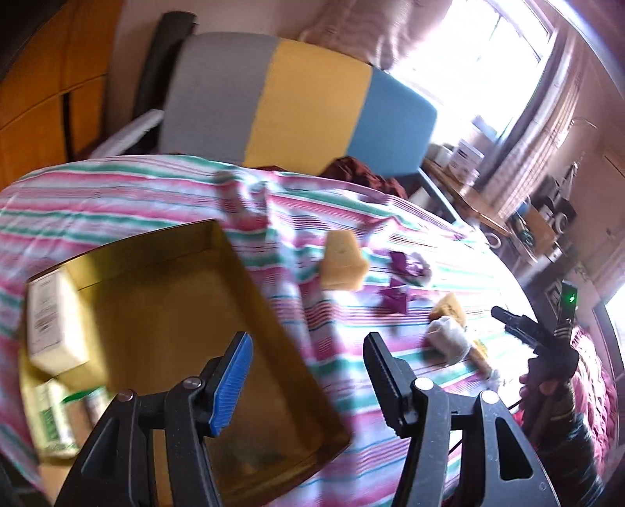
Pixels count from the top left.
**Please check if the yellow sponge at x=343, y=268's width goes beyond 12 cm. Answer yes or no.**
No

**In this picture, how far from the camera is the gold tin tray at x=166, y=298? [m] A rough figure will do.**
0.24 m, roughly.

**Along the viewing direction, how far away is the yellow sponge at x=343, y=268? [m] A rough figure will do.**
I'd say 0.27 m.

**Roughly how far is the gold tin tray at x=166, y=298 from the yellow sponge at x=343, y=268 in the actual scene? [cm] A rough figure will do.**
It's about 21 cm.

